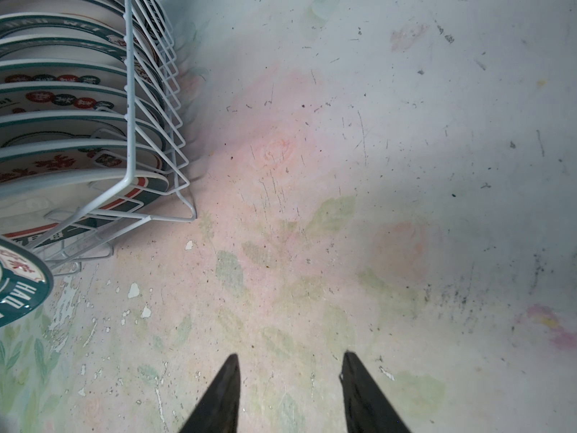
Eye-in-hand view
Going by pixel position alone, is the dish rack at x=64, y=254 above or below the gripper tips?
above
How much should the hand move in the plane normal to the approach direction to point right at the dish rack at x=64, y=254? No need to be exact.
left 13 in and down 4 in
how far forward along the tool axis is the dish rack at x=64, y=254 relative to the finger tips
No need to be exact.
9 in
